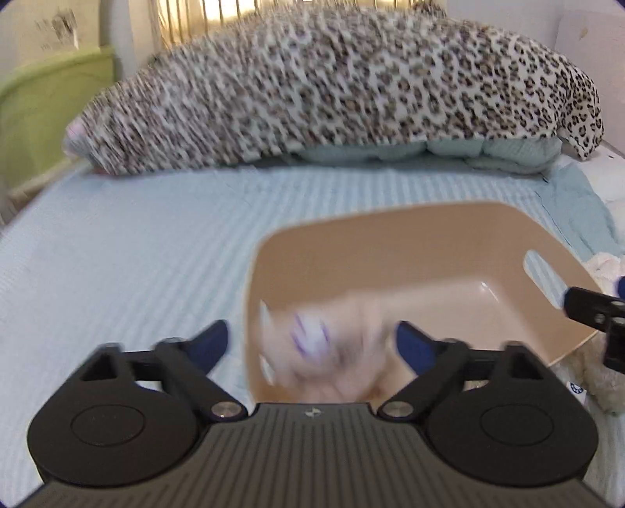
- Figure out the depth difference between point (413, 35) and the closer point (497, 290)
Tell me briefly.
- Roughly 13.3 cm.
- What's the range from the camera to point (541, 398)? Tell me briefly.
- Roughly 5.1 cm.
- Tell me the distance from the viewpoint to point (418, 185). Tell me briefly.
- Roughly 52.8 cm.
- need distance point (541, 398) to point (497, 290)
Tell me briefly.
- Roughly 31.1 cm.
